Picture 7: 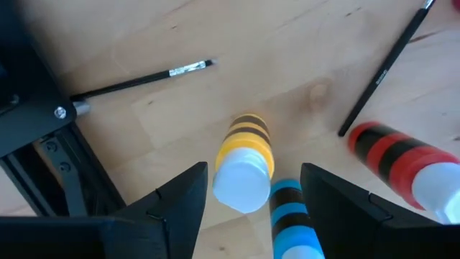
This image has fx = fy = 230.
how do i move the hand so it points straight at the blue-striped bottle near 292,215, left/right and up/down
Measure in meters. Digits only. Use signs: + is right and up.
[+0.031, -0.053]
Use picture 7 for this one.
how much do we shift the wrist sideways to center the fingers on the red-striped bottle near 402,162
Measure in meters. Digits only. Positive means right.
+0.086
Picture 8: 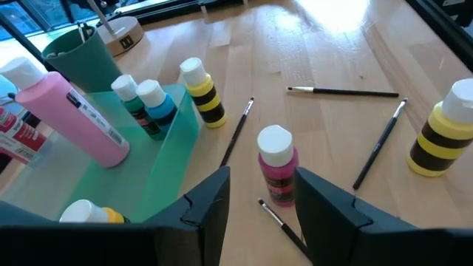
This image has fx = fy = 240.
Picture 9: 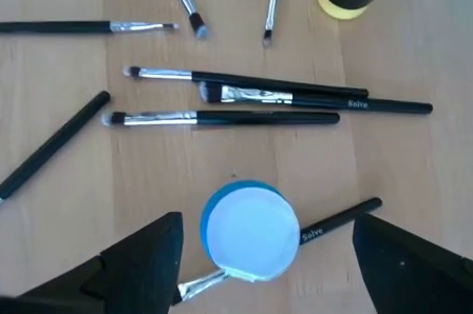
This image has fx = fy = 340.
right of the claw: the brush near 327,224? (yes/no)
Yes
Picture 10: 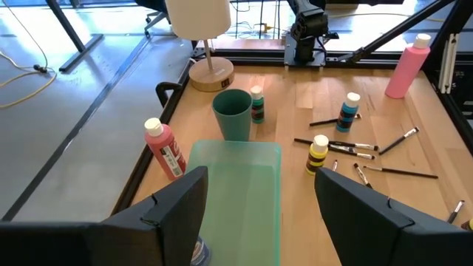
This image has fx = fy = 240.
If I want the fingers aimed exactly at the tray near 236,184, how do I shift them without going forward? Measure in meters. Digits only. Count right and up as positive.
[-0.016, -0.219]
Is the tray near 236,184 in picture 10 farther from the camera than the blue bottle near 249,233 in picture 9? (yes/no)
Yes
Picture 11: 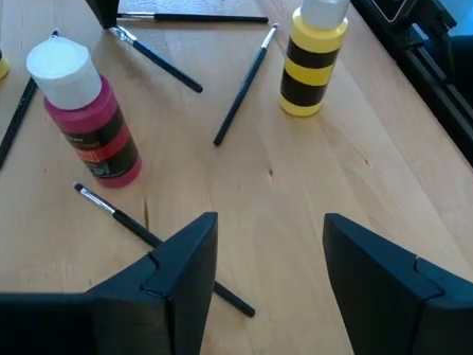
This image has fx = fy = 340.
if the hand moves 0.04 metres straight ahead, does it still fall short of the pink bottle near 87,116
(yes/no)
Yes
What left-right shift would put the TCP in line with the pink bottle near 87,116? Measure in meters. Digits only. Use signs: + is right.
-0.085
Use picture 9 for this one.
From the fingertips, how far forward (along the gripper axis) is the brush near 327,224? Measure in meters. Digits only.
0.074
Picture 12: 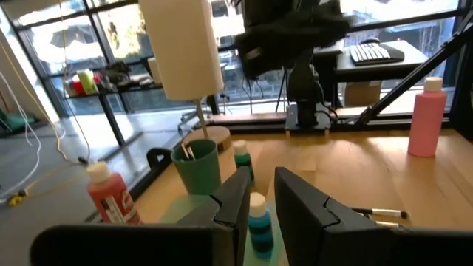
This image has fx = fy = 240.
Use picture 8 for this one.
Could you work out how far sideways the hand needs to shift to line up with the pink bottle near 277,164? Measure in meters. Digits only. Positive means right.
+0.020
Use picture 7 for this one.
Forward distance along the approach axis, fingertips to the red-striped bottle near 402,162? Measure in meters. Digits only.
0.019
